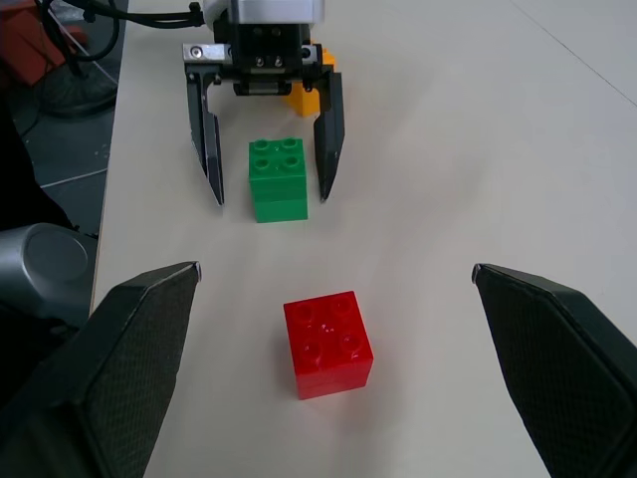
Is the point at 290,39 at less than 0.4 metres from the camera?
(1) Yes (2) No
(1)
Is the point at 364,271 at less than 0.09 metres from the camera?
(1) Yes (2) No
(2)
Is the point at 301,31 at less than 0.3 metres from the camera?
(1) Yes (2) No
(1)
Is the point at 602,334 at less than 0.05 metres from the camera?
(1) No (2) Yes
(1)
Is the point at 346,391 at less than 0.14 metres from the camera?
(1) No (2) Yes
(1)
